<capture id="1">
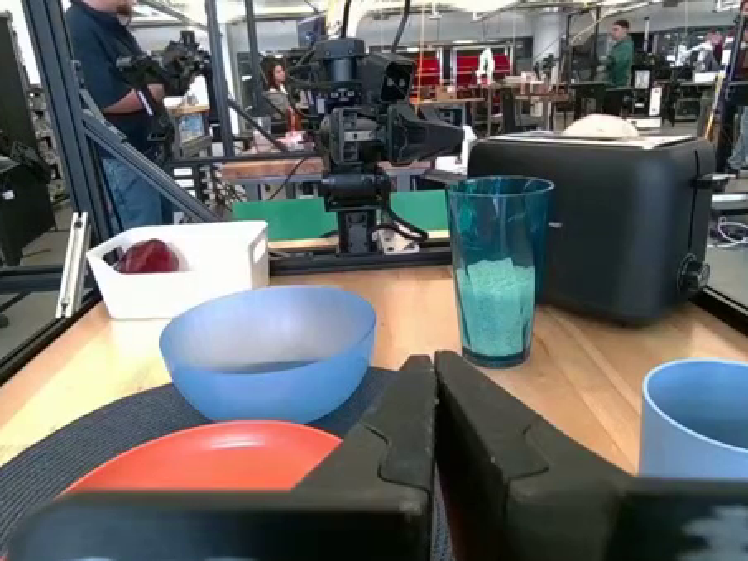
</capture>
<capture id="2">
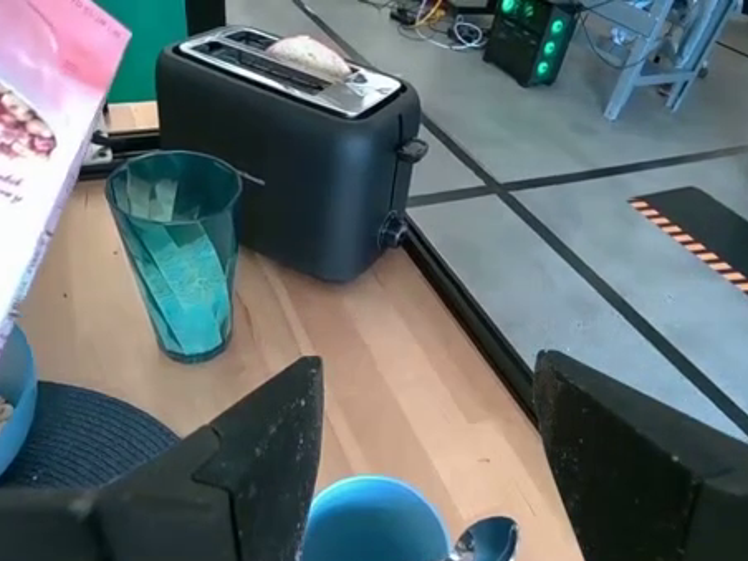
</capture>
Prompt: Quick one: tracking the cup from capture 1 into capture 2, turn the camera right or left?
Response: left

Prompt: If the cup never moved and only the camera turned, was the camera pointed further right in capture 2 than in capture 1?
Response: yes

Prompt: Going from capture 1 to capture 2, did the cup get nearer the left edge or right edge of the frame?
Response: left edge

